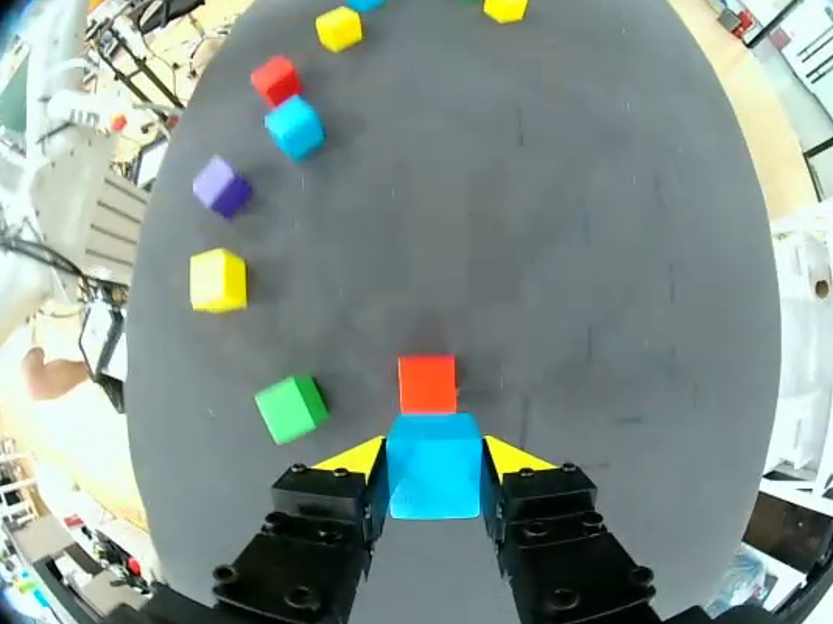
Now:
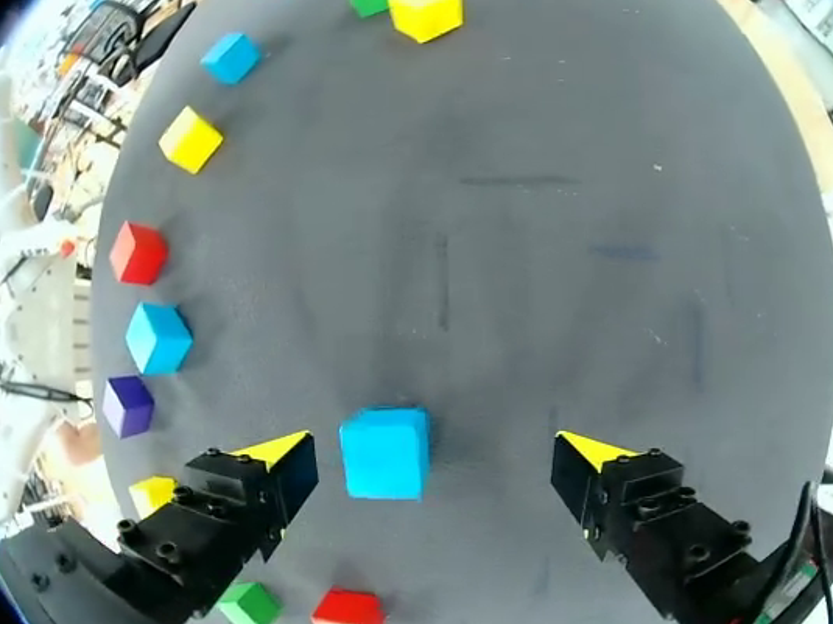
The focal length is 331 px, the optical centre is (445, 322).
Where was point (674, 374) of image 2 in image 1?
[649, 204]
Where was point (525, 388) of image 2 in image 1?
[567, 185]
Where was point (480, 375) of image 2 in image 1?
[542, 174]
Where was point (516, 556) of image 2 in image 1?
[569, 308]
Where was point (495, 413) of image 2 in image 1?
[551, 195]
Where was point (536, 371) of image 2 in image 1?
[572, 178]
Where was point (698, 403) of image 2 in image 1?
[667, 228]
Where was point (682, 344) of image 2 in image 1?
[651, 191]
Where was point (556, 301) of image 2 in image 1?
[580, 149]
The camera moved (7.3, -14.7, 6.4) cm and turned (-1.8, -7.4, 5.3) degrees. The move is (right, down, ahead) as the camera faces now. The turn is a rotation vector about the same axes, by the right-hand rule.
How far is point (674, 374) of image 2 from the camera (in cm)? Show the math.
Match in image 1: (649, 204)
Lens distortion: too large to triangulate
Depth ≈ 13.3 cm
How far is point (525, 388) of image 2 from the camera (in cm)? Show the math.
Match in image 1: (567, 185)
Lens distortion: too large to triangulate
Depth ≈ 13.9 cm
